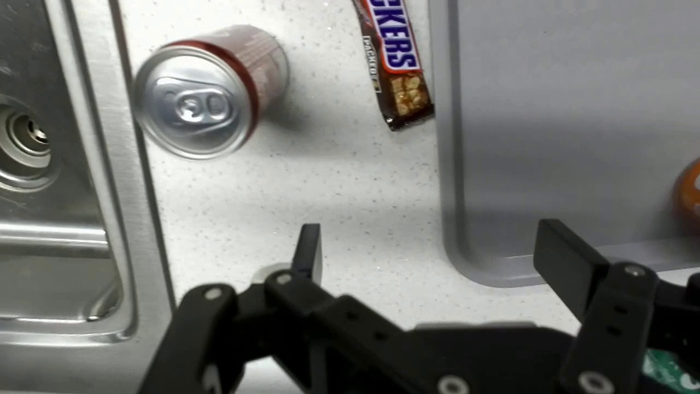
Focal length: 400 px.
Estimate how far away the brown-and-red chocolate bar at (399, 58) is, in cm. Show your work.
Real size ≈ 3.2 cm
Edges: (369, 67), (418, 53)
Apparent size = √((418 − 369)² + (67 − 53)²) = 51 px
Depth = focal length × real size / apparent size = 400 × 3.2 / 51 = 25.1 cm
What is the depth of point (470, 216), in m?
0.323
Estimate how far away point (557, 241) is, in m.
0.142
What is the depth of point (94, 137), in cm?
30.0
